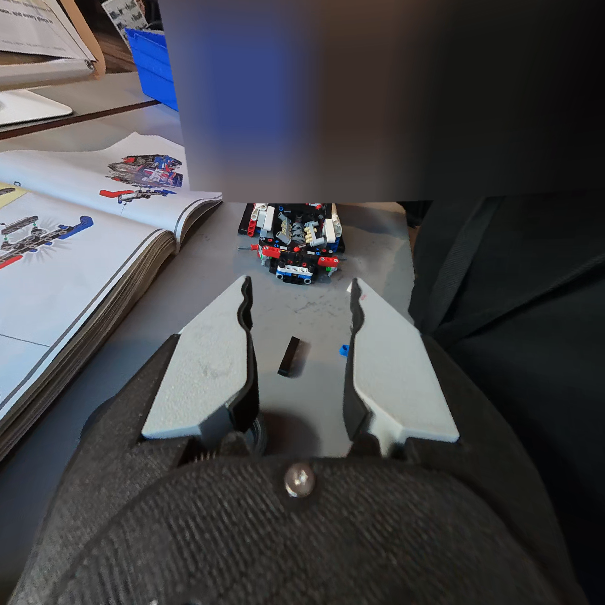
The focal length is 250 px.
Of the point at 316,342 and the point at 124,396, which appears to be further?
the point at 316,342

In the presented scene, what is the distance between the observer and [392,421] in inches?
2.51

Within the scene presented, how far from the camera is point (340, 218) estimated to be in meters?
0.421

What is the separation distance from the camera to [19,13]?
32.1 centimetres

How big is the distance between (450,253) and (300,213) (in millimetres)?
168

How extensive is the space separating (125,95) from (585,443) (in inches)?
33.84

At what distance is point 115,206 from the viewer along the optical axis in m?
0.257

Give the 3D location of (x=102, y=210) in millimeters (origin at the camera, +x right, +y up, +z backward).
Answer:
(-202, 94, -257)

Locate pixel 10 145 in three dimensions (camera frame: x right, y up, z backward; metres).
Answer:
(-0.376, 0.203, -0.328)

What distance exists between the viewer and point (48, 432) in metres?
0.150

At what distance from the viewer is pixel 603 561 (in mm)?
150

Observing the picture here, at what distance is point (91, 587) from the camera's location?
0.124 feet

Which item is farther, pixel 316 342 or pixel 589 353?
pixel 316 342

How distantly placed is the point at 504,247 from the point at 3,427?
1.073 feet

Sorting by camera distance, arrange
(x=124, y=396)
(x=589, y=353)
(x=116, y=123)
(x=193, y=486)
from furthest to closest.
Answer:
(x=116, y=123)
(x=589, y=353)
(x=124, y=396)
(x=193, y=486)

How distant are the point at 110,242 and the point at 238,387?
0.206m

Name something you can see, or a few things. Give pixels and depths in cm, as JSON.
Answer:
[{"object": "half-built car", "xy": [294, 244], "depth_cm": 29.2}, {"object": "open manual", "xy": [82, 249], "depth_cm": 19.8}, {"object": "table", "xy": [203, 275], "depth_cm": 26.3}]

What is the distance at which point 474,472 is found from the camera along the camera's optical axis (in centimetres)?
5.4
